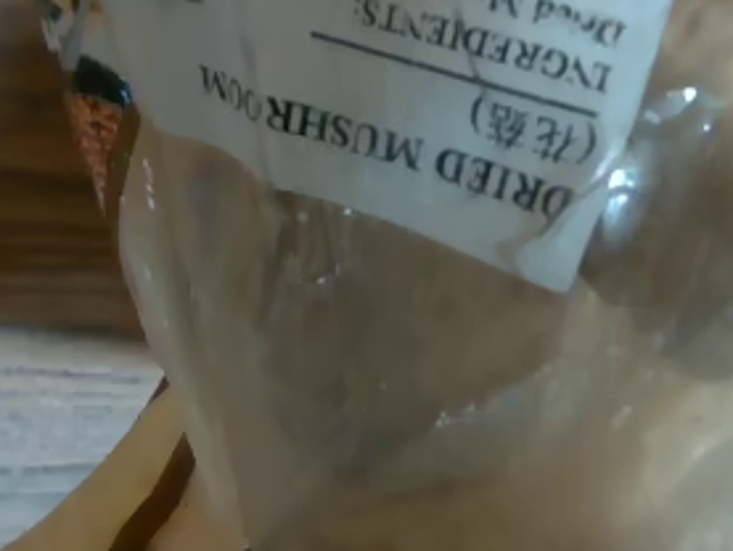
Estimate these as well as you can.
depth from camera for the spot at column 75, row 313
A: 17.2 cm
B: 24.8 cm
A
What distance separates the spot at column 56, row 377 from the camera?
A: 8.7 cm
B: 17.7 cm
B
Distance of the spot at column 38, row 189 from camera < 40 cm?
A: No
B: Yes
B
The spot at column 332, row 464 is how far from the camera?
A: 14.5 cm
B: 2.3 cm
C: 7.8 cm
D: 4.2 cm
C
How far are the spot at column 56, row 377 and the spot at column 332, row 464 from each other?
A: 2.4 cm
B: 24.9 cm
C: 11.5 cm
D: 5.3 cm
C
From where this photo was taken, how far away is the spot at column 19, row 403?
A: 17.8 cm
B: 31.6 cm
A
